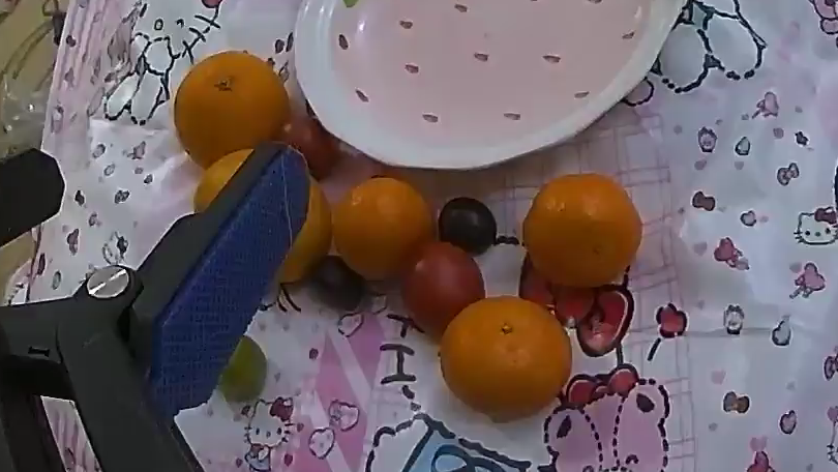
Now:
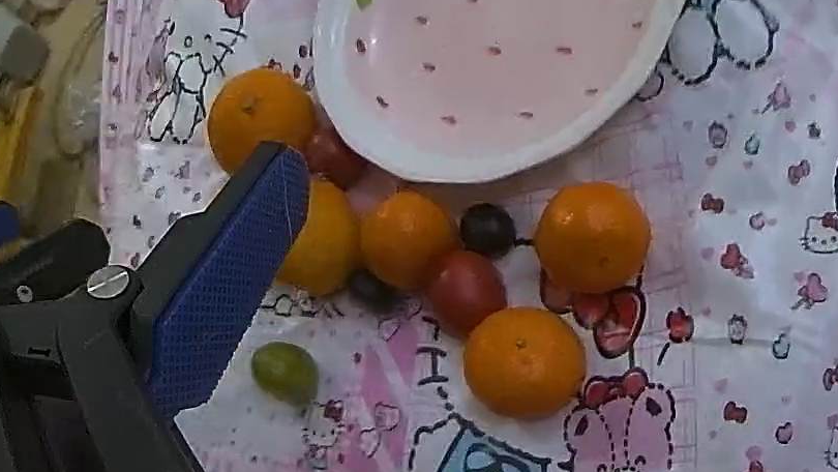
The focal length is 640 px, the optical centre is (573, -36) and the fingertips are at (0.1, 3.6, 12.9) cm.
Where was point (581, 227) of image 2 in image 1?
[575, 213]
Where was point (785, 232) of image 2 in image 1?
[778, 227]
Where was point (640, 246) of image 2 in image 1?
[632, 241]
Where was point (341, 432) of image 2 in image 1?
[290, 431]
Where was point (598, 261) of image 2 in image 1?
[591, 249]
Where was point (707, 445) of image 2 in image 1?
[706, 439]
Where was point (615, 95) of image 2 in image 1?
[605, 97]
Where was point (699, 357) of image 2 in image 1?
[694, 350]
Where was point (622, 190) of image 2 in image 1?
[614, 184]
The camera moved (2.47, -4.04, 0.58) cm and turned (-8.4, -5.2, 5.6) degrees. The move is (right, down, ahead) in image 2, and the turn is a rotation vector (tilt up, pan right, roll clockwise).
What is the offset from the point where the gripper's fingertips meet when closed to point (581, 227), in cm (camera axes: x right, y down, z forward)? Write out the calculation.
In image 1: (575, 213)
Lens distortion: small
Without the rotation = (575, 213) rotated by (8.4, 5.2, -5.6) degrees = (651, 107)
Parallax in y = 107 − 227 = -120 px
Pixels from centre = 107 − (-36) = 143 px
Depth = (focal length × move down − pixels from centre × move ahead) ÷ parallax = (640 × (-4.04) − 143 × 0.58) ÷ (-120) = (-2585.6 − 82.94) ÷ (-120) = -2668.54 ÷ (-120) = 22.2 cm
Right of the camera ≈ 0.3 cm
Down from the camera ≈ 9.7 cm
From the fingertips = (right, down, depth) − fingertips = (0.3, 9.7, 22.2) − (0.1, 3.6, 12.9) = (0.2, 6.1, 9.3) cm
Between the fingers? no
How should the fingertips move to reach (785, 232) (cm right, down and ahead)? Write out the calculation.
In image 1: (778, 227)
Lens distortion: large, but it mostly cancels out here
Without the rotation = (778, 227) rotated by (8.4, 5.2, -5.6) degrees = (853, 107)
Parallax in y = 107 − 232 = -125 px
Pixels from centre = 107 − (-36) = 143 px
Depth = (focal length × move down − pixels from centre × move ahead) ÷ parallax = (640 × (-4.04) − 143 × 0.58) ÷ (-125) = (-2585.6 − 82.94) ÷ (-125) = -2668.54 ÷ (-125) = 21.3 cm
Right of the camera ≈ 7.9 cm
Down from the camera ≈ 10.0 cm
From the fingertips = (right, down, depth) − fingertips = (7.9, 10.0, 21.3) − (0.1, 3.6, 12.9) = (7.8, 6.4, 8.4) cm
Between the fingers? no
